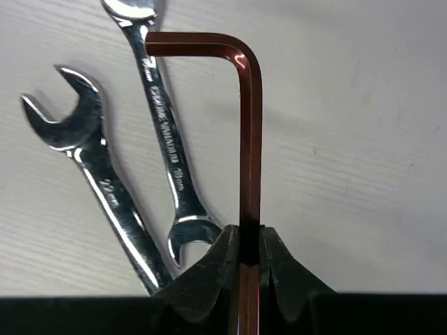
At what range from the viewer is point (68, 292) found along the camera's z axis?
0.226 meters

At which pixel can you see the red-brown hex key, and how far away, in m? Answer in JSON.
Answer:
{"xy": [250, 125], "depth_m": 0.135}

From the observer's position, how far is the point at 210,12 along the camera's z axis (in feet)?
0.677

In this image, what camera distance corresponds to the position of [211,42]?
5.10 inches

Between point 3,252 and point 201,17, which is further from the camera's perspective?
point 3,252

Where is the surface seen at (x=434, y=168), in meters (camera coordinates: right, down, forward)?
(0.120, 0.000, 0.208)

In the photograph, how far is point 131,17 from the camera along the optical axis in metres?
0.208

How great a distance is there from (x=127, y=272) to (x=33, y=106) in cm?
10.7

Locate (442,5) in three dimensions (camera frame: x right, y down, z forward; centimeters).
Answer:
(11.8, -8.8, 19.9)

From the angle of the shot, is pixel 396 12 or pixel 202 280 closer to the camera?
pixel 202 280

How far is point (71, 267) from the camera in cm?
22.6

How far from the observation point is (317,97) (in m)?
0.208

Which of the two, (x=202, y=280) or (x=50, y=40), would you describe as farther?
(x=50, y=40)

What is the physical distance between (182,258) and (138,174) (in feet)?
0.178

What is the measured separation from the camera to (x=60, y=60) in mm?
214

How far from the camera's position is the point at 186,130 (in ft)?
0.700

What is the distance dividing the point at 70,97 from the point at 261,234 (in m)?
0.143

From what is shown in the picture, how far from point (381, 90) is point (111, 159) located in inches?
6.08
